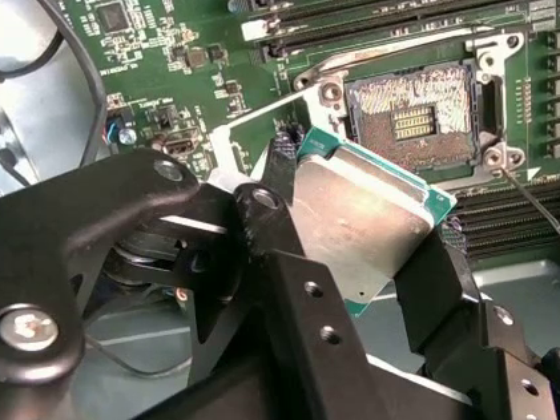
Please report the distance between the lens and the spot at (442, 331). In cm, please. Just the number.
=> 12.2
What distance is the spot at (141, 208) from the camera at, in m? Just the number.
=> 0.098
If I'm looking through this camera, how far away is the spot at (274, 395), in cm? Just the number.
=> 7.4
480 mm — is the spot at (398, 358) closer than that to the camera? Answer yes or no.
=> Yes
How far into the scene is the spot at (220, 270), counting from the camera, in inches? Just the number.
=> 4.5
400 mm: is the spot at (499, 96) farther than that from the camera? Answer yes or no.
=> No
